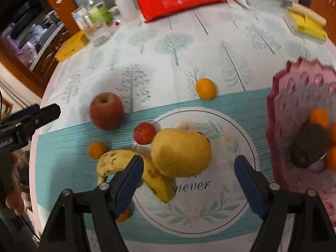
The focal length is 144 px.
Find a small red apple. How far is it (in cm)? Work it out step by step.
Position in the image: (144, 133)
Edges: (138, 143), (150, 122)
Span in the image = sqrt((150 - 138)**2 + (143 - 122)**2) = 24 px
Physical span ~ 3.7 cm
Depth = focal length * physical span / span in the image = 144 * 3.7 / 24 = 22.2 cm
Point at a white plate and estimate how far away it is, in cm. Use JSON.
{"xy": [226, 196], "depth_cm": 17.5}
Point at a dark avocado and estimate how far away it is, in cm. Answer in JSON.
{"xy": [308, 147], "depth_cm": 13.4}
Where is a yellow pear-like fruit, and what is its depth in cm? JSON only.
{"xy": [180, 152], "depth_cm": 14.8}
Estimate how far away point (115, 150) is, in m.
0.192
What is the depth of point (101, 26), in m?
0.343
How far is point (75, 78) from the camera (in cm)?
32.9
